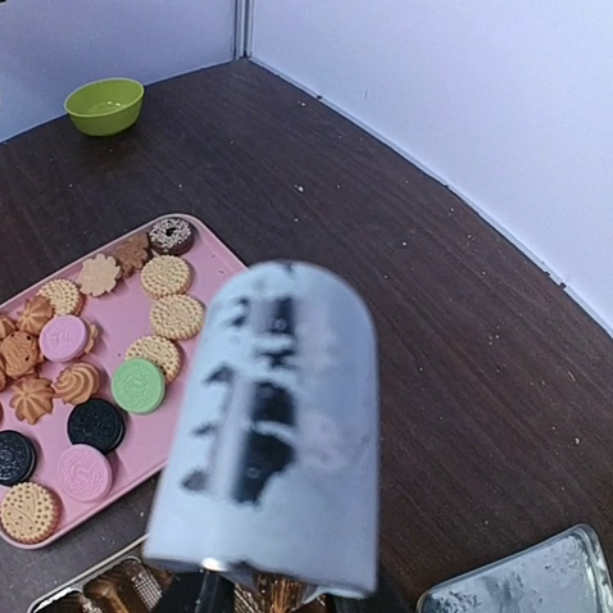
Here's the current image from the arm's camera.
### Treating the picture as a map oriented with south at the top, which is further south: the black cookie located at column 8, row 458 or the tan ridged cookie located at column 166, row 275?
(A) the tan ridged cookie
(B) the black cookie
(A) the tan ridged cookie

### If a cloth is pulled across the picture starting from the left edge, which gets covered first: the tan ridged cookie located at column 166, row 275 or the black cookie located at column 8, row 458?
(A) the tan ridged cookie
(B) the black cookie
(B) the black cookie

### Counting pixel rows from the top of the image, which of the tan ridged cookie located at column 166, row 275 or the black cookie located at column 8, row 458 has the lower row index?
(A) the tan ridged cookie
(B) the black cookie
(A) the tan ridged cookie

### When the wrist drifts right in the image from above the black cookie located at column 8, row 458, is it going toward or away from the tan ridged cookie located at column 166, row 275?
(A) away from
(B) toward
(B) toward

